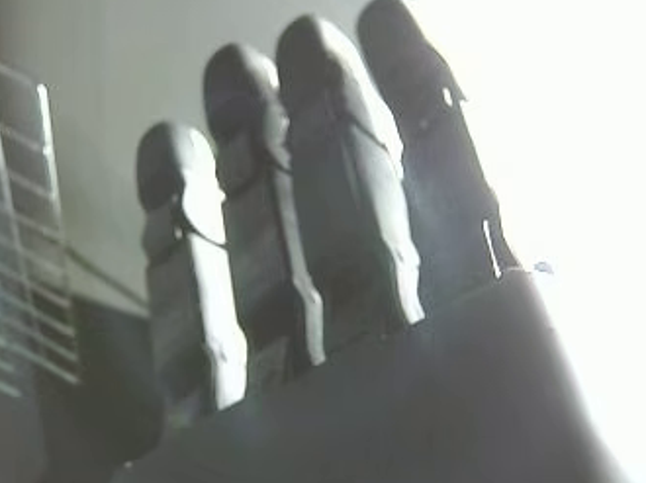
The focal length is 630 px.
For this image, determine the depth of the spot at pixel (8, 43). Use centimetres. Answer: Approximately 42.3 centimetres
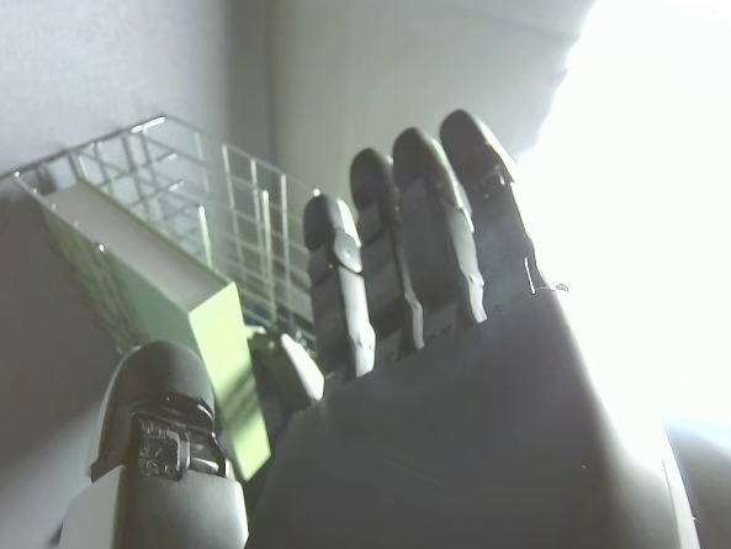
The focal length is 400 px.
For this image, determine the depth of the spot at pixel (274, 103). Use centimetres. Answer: Approximately 42.8 centimetres
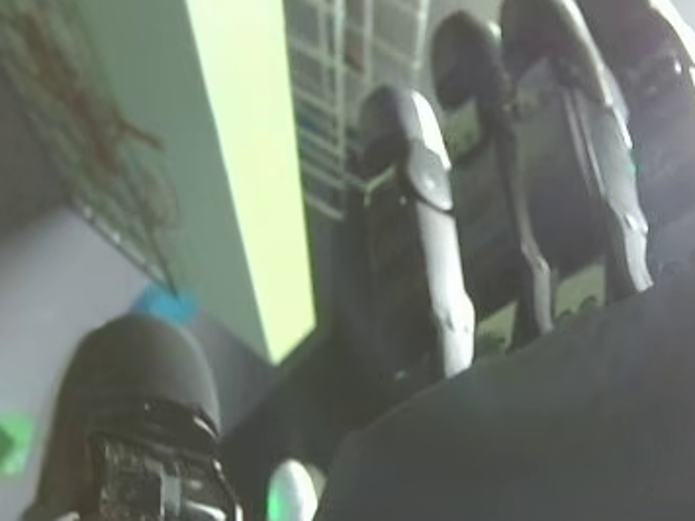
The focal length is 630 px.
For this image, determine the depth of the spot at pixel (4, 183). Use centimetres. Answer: Approximately 37.0 centimetres
